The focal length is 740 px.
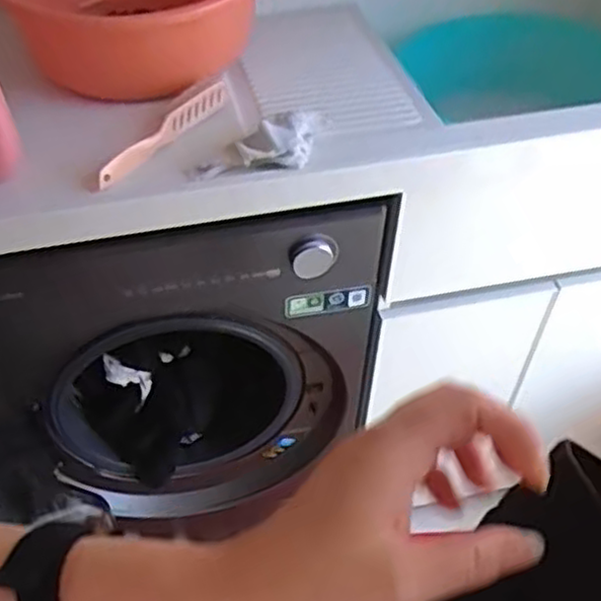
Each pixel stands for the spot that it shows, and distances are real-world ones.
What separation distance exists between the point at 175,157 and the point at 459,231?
1.301 feet

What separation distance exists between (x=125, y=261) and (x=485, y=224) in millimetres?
484

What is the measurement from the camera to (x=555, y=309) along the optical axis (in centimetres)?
117.3

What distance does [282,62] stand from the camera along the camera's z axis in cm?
126.5

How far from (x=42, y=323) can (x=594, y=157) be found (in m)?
0.714

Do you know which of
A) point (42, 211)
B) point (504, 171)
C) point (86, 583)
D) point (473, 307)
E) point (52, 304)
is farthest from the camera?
point (473, 307)

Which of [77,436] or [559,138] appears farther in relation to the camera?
[77,436]

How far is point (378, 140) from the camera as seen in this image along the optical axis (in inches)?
36.84

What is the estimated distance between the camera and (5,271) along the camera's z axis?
2.690ft

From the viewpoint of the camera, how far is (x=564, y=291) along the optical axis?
1.155m

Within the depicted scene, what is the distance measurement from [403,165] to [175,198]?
26.6cm

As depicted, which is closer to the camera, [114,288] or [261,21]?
[114,288]

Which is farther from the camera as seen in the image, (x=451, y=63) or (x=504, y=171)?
(x=451, y=63)

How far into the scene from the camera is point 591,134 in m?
0.946

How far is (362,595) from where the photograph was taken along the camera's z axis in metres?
0.263

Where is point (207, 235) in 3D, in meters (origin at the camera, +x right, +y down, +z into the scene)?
(-0.111, -0.075, 0.873)

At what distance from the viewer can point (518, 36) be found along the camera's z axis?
3.807 feet

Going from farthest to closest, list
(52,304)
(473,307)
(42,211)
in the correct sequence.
(473,307) > (52,304) > (42,211)

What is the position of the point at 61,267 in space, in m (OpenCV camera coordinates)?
(-0.278, -0.039, 0.841)

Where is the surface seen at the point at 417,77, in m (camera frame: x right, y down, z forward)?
(0.177, -0.343, 1.218)

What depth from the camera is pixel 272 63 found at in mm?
1256

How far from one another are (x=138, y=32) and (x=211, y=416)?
654 mm

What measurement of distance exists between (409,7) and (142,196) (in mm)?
680
